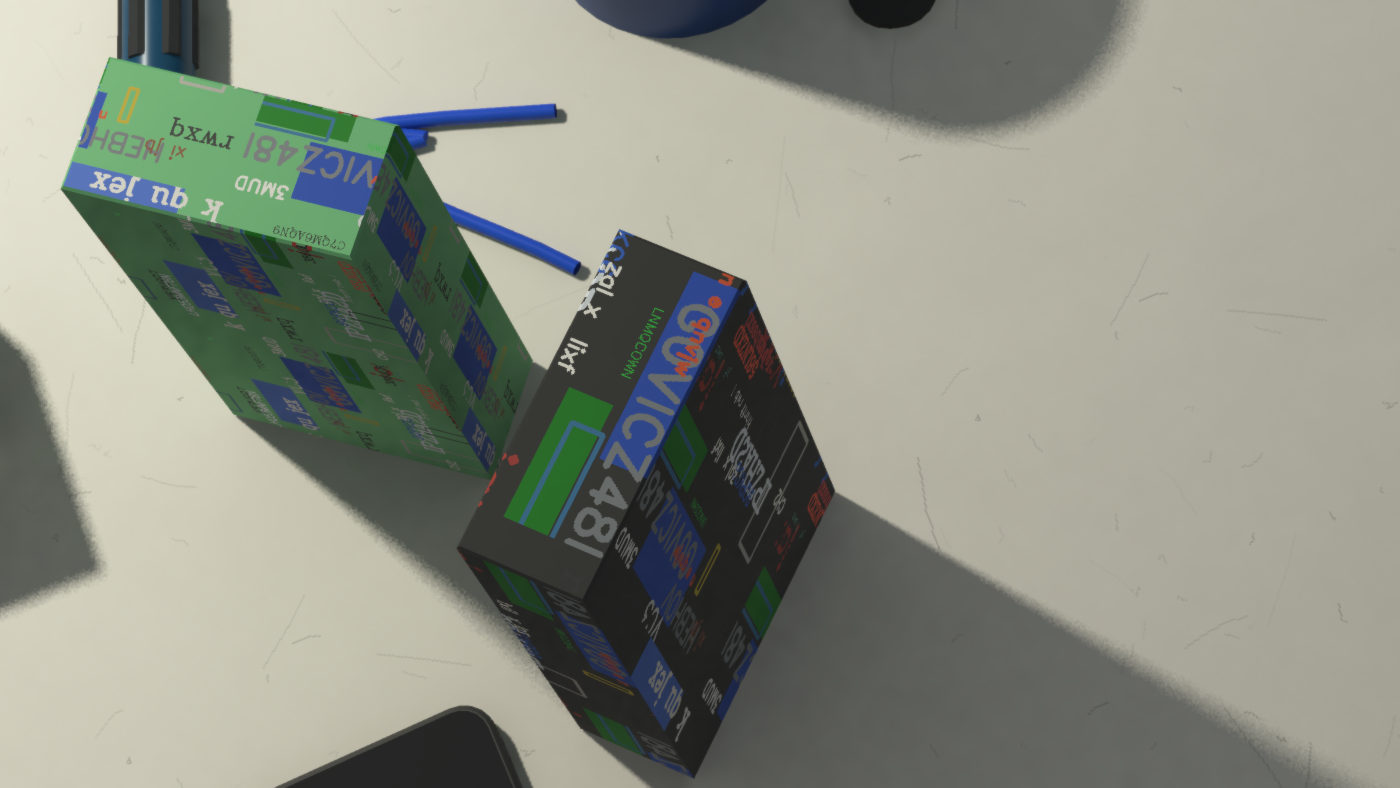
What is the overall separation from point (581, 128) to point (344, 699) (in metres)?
0.18

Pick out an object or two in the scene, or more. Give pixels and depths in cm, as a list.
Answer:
- box (652, 504): 117.4 cm

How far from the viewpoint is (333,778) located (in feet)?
4.33

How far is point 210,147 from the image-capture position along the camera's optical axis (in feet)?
3.94

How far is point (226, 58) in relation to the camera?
1409 millimetres

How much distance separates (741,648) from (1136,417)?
131 millimetres

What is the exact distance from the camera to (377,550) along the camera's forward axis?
1.35m

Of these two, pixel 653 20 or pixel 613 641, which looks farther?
pixel 653 20

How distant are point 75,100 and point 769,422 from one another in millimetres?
284

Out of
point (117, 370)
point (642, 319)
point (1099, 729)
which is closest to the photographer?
point (642, 319)

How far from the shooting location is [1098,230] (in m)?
1.35

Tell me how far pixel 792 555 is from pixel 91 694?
0.680ft

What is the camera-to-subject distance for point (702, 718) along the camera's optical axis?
50.95 inches

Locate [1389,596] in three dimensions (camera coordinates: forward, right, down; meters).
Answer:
(1.297, 0.190, 0.056)

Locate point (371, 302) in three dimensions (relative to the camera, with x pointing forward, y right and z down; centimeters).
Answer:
(121.5, -8.5, -2.4)

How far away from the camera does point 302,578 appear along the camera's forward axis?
135.0 centimetres

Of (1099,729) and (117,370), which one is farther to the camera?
(117,370)

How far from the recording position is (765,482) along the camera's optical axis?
1.26 meters
